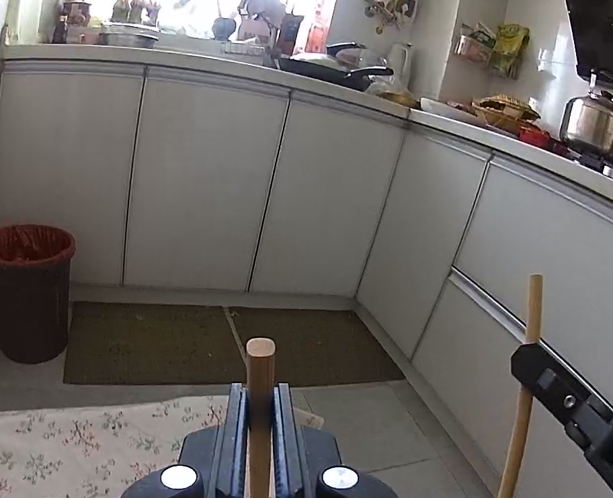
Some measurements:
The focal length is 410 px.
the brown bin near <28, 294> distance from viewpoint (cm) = 78.4
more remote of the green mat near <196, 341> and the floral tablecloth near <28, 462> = green mat
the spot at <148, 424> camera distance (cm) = 50.4
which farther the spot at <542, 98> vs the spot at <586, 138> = spot at <542, 98>
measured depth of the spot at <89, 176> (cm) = 99.8
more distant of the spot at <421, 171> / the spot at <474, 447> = spot at <421, 171>
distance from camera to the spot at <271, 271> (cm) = 134.1
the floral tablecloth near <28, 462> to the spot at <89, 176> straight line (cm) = 80.9
